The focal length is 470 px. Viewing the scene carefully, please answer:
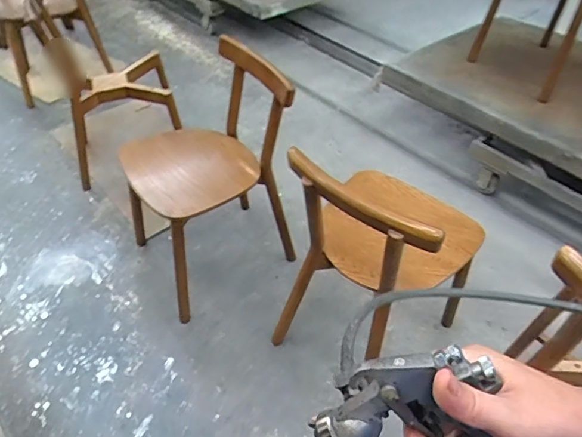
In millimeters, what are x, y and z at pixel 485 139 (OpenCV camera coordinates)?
(800, -323, 1925)

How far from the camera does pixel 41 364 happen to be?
1.52 m

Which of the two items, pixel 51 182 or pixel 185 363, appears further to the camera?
pixel 51 182

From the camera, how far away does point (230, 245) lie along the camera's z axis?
1886mm

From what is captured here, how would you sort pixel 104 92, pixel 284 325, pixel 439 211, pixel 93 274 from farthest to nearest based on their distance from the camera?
pixel 104 92
pixel 93 274
pixel 284 325
pixel 439 211

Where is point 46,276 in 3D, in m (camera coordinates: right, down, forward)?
(-0.930, 0.221, 1.779)

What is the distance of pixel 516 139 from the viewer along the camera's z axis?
5.891 feet

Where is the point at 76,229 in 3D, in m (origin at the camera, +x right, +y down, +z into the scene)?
(-0.913, 0.047, 1.984)

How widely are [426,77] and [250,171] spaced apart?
1.04 metres

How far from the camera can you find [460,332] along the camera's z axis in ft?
5.27

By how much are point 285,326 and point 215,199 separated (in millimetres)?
483

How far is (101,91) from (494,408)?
6.868 ft

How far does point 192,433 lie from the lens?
4.500 ft

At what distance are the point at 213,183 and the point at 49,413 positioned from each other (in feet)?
2.78

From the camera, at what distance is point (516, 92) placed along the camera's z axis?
6.680 ft

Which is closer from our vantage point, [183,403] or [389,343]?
[183,403]

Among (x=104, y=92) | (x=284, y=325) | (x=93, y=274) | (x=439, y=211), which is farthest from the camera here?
(x=104, y=92)

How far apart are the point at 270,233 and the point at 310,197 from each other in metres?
0.92

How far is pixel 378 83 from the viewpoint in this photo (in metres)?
2.62

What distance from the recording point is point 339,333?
1.65m

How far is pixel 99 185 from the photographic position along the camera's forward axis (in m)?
2.25

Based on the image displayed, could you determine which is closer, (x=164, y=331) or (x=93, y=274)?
(x=164, y=331)

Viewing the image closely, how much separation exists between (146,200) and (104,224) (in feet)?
2.27
